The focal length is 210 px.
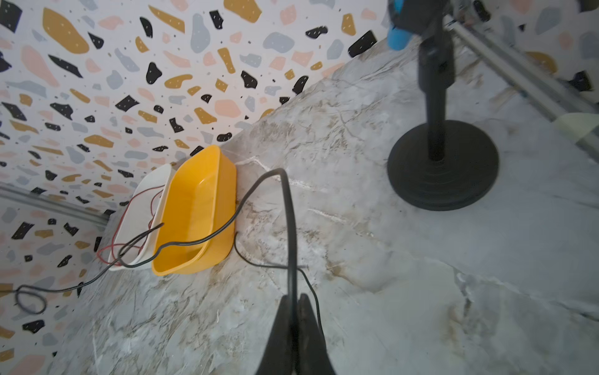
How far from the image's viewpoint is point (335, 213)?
312 mm

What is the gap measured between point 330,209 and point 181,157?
0.517 metres

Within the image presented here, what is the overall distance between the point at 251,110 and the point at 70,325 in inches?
30.08

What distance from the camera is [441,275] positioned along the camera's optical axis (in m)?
0.219

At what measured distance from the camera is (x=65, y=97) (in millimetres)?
462

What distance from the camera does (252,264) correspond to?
0.351 meters

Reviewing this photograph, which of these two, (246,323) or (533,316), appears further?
(246,323)

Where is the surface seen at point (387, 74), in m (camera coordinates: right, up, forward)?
(0.164, 0.184, 0.374)

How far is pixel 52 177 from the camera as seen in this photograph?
24.95 inches

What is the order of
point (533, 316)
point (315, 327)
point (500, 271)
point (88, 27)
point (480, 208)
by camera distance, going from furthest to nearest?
point (88, 27)
point (480, 208)
point (500, 271)
point (533, 316)
point (315, 327)

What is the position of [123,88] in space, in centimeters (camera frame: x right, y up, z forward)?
(-37.3, 19.7, 46.1)

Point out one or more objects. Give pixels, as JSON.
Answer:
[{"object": "cord", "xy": [289, 211]}]

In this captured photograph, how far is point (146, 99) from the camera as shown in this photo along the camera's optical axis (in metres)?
0.485

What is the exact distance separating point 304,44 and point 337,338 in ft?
1.552

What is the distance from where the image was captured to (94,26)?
1.227 ft

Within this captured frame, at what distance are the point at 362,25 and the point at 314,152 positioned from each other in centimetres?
25.7

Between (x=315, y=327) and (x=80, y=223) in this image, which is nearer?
(x=315, y=327)

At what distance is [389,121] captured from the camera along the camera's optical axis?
1.082 feet
